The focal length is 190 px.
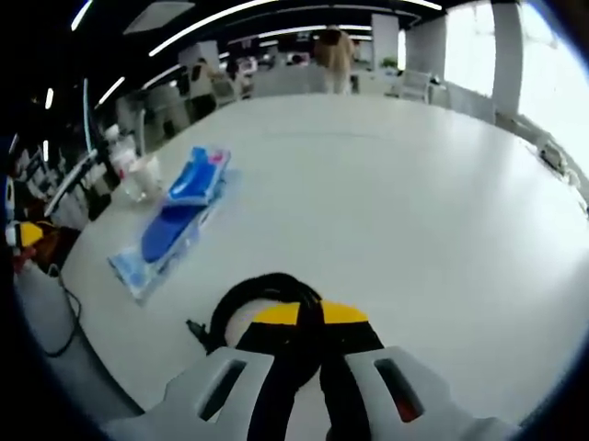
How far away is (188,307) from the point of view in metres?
0.157

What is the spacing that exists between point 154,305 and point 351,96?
958 millimetres

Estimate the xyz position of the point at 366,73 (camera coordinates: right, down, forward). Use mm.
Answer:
(935, -2114, 2216)

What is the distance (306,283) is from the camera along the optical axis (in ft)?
0.567

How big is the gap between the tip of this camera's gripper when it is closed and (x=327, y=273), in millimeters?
52

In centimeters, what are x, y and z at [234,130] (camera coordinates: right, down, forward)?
(-20.5, -25.1, 51.5)

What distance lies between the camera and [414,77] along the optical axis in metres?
2.049

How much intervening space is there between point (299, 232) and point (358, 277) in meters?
0.083

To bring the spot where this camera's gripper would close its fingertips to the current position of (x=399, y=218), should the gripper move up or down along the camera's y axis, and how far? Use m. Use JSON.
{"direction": "up", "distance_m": 0.052}

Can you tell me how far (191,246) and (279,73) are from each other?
43.27 inches

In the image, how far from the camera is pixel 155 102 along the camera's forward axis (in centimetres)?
283.2

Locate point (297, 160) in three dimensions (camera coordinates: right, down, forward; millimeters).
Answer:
(-10, -98, 337)

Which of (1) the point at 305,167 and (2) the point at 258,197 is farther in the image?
(1) the point at 305,167

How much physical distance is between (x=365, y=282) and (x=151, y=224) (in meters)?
0.310

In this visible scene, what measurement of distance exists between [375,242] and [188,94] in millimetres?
4044

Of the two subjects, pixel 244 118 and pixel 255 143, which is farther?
pixel 244 118

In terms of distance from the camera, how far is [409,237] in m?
0.197

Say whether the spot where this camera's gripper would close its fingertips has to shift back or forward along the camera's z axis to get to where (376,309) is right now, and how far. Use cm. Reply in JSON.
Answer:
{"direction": "forward", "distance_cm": 1.9}

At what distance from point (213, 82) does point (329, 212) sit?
3.320 meters

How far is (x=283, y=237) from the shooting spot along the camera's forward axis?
0.215 meters

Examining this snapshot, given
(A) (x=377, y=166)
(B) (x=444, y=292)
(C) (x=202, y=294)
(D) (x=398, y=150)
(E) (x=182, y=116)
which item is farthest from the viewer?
(E) (x=182, y=116)

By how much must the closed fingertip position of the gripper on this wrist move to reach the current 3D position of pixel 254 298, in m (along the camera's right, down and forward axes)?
(-0.056, 0.021, 0.037)

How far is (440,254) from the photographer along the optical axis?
0.572 ft

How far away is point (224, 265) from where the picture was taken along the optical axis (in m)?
0.194

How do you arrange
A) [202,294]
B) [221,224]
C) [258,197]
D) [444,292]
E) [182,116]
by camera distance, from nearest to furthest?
[444,292], [202,294], [221,224], [258,197], [182,116]

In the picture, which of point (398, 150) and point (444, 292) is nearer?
point (444, 292)

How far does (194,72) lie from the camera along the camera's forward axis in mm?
2178
